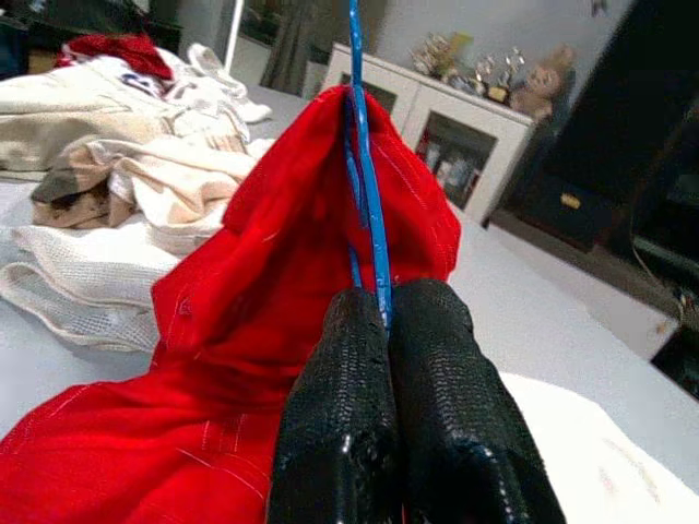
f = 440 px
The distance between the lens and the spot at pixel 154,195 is 37.4 cm.
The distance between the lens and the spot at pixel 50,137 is 44.1 cm.
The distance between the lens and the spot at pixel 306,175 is 16.7 cm.
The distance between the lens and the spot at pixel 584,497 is 29.0 cm.
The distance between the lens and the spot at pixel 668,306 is 109.2 cm.
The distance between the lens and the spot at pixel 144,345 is 29.1 cm.
